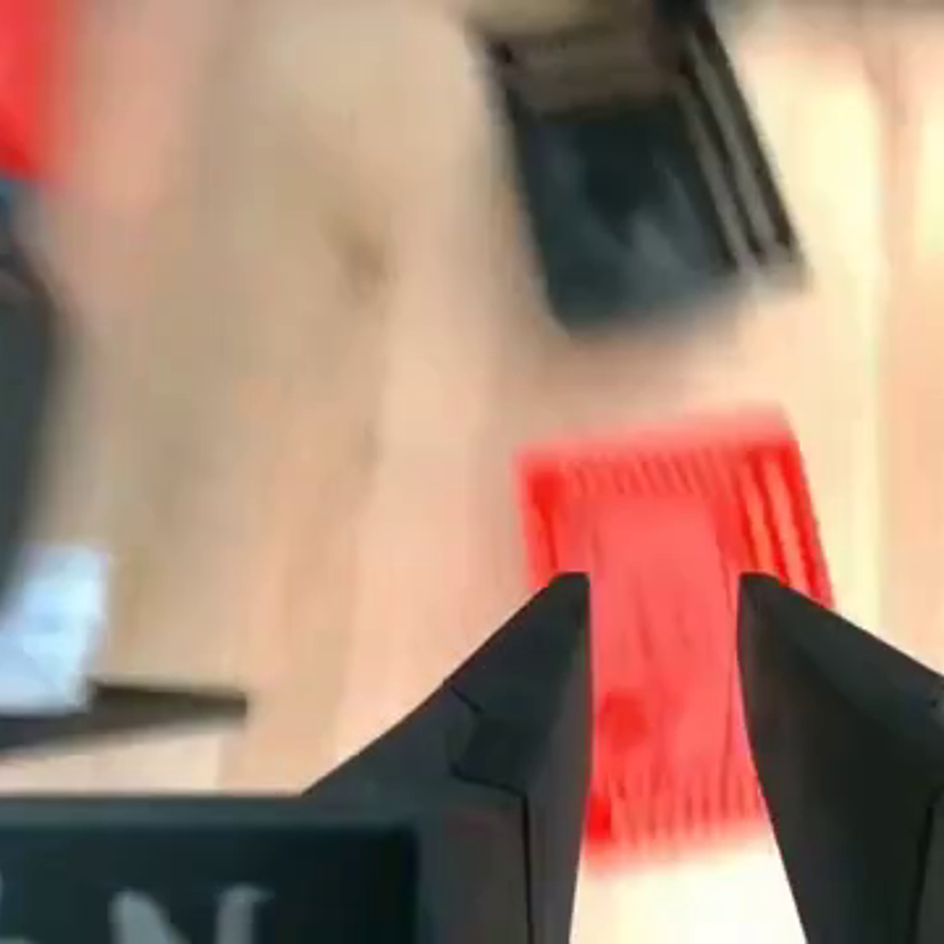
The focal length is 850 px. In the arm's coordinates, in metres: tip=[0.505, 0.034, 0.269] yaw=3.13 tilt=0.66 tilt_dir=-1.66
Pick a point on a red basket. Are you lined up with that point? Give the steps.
Red basket: at (662, 617)
Going straight down, the gripper lands at: (561, 695)
Error right in the image ~ 0.044 m
Error up in the image ~ 0.034 m
Image right, in the arm's axes = (cos(yaw), sin(yaw)) = (cos(3.13), sin(3.13)) = (-1.000, 0.012)
Image up, in the arm's axes = (-sin(yaw), cos(yaw)) = (-0.012, -1.000)
Move = error right * image right + error up * image up = 0.044 * (-1.000, 0.012) + 0.034 * (-0.012, -1.000) = (-0.044, -0.033) m
New position = tip + move = (0.505, 0.034) + (-0.044, -0.033) = (0.461, 0.001) m
Distance to move = sqrt((-0.044)**2 + (-0.033)**2) = 0.055 m
Lined up (within 0.02 m)? 0.055 >= 0.02, so no
